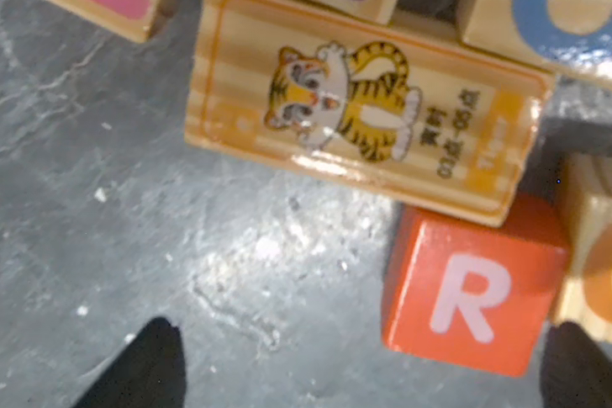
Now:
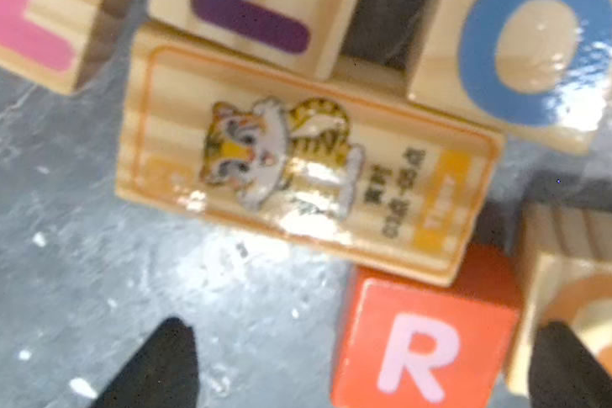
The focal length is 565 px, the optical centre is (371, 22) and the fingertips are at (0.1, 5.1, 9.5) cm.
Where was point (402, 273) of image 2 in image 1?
[456, 214]
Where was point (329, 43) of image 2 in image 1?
out of view
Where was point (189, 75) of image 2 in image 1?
[257, 21]
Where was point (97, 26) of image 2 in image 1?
out of view
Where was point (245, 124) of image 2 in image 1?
[309, 68]
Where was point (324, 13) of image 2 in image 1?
out of view
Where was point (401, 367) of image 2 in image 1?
[453, 307]
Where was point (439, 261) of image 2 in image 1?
[491, 200]
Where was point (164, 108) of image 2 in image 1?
[232, 54]
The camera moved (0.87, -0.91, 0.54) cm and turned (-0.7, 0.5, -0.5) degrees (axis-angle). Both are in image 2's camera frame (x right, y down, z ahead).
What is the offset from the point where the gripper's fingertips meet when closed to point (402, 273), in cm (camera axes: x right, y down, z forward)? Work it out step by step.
In image 1: (456, 214)
Lens distortion: small
Corrected for the turn = (456, 214) rotated by (0.7, -0.5, 0.5) degrees = (449, 207)
Parallax in y = 207 − 273 = -66 px
Pixels from centre = 207 − 22 = 185 px
Depth = (focal length × move down − pixels from centre × move ahead) ÷ parallax = (565 × (-0.91) − 185 × 0.54) ÷ (-66) = (-514.15 − 99.9) ÷ (-66) = -614.05 ÷ (-66) = 9.3 cm
Right of the camera ≈ 0.5 cm
Down from the camera ≈ 3.9 cm
From the fingertips = (right, down, depth) − fingertips = (0.5, 3.9, 9.3) − (0.1, 5.1, 9.5) = (0.4, -1.2, -0.2) cm
Between the fingers? maybe
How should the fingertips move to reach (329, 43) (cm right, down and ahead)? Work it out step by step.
In image 1: out of view, so can't triangulate
Estimated depth ≈ 8.6 cm
Right of the camera = (x − centre x) × depth ÷ focal length = (329 − 371) × 8.6 ÷ 565 = -0.6 cm
Down from the camera = (y − centre y) × depth ÷ focal length = (43 − 22) × 8.6 ÷ 565 = 0.3 cm
From the fingertips = (right, down, depth) − fingertips = (-0.6, 0.3, 8.6) − (0.1, 5.1, 9.5) = (-0.7, -4.8, -0.9) cm
Between the fingers? no
